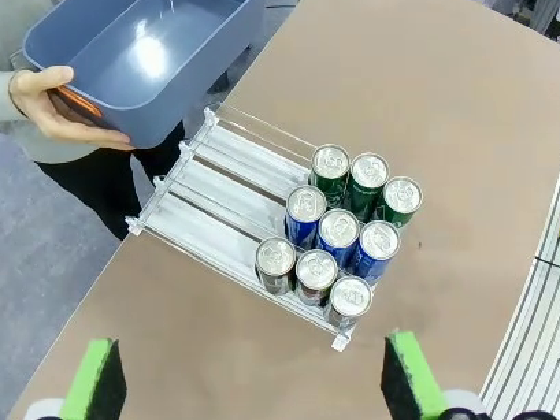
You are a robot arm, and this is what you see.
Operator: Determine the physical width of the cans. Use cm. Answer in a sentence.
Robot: The real width of the cans is roughly 4.8 centimetres.
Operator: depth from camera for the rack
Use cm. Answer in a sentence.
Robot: The camera sees the rack at a depth of 79.3 centimetres.
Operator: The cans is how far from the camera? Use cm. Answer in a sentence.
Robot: The z-distance from the camera to the cans is 60.1 centimetres.
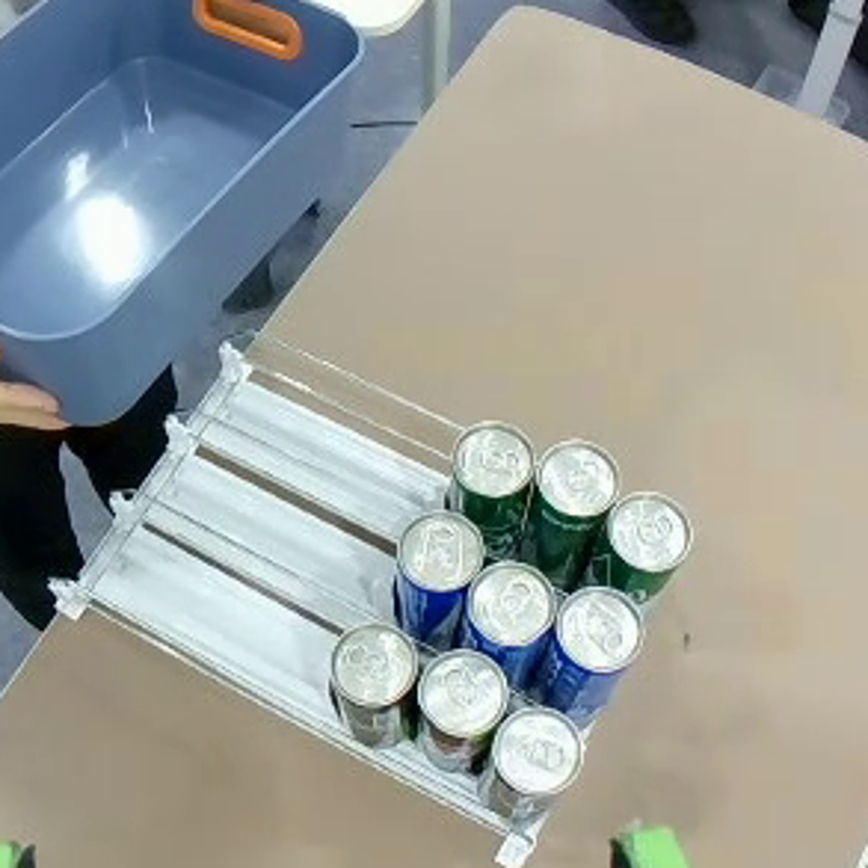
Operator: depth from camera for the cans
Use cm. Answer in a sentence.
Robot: The camera sees the cans at a depth of 60.2 centimetres.
